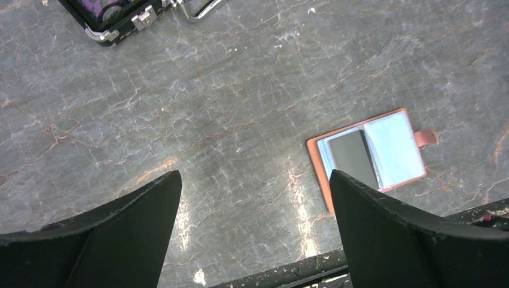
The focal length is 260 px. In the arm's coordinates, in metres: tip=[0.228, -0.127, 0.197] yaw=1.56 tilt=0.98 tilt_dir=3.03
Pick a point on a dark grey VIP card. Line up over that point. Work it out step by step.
Dark grey VIP card: pixel (349, 145)
Spot straight below the gripper: (234, 172)
Offset right in the image ≈ 0.152 m
Offset up in the image ≈ 0.036 m
Image right, in the arm's axes = (cos(yaw), sin(yaw)) = (cos(1.56), sin(1.56)) = (0.011, 1.000)
Image up, in the arm's axes = (-sin(yaw), cos(yaw)) = (-1.000, 0.011)
Move = offset right × image right + offset up × image up = 0.152 × (0.011, 1.000) + 0.036 × (-1.000, 0.011) = (-0.034, 0.152) m
New position = tip + move = (0.228, -0.127) + (-0.034, 0.152) = (0.194, 0.025) m
Length of the move = √((-0.034)² + 0.152²) = 0.156 m
Lined up before the move (within 0.02 m)? 0.156 ≥ 0.02, so no
